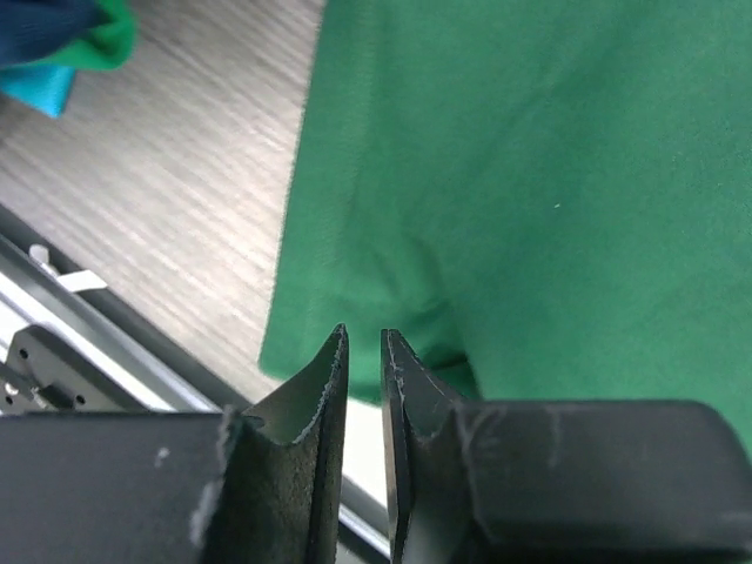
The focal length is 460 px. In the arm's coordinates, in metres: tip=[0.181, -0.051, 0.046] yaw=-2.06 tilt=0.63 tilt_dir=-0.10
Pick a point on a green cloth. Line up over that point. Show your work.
Green cloth: pixel (521, 194)
Where the gripper would land: (390, 306)
Error right in the image ≈ 0.045 m
Error up in the image ≈ 0.045 m
Image right, in the arm's axes = (cos(yaw), sin(yaw)) = (cos(-2.06), sin(-2.06)) = (-0.470, -0.883)
Image up, in the arm's axes = (-sin(yaw), cos(yaw)) = (0.883, -0.470)
Move = error right × image right + error up × image up = 0.045 × (-0.470, -0.883) + 0.045 × (0.883, -0.470) = (0.019, -0.061) m
New position = tip + move = (0.181, -0.051) + (0.019, -0.061) = (0.200, -0.112) m
Distance to move = √(0.019² + (-0.061)²) = 0.064 m
Lined up before the move (within 0.02 m)? 0.064 ≥ 0.02, so no
